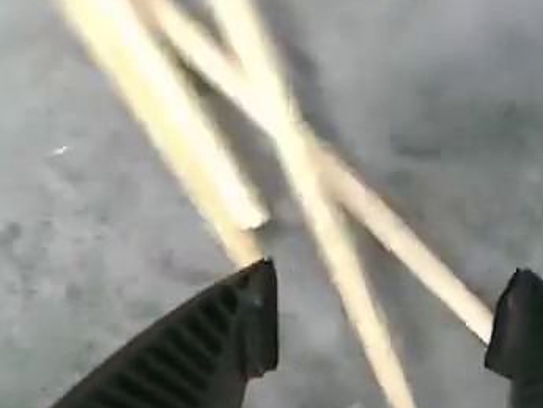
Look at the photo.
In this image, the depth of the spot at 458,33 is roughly 139 mm.
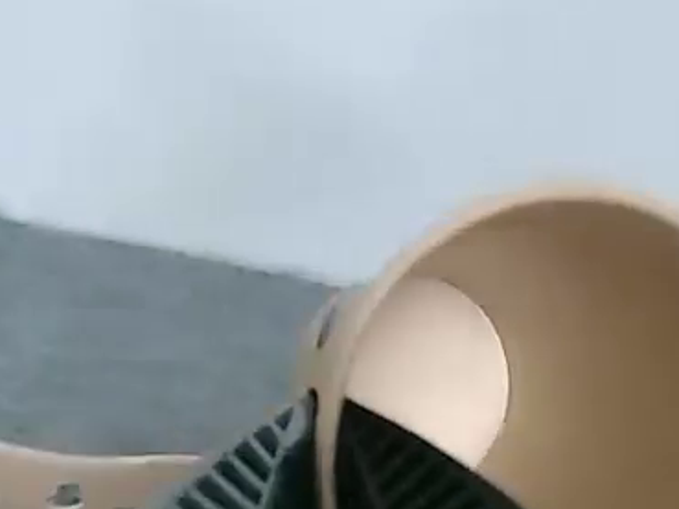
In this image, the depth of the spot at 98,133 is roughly 520 mm.
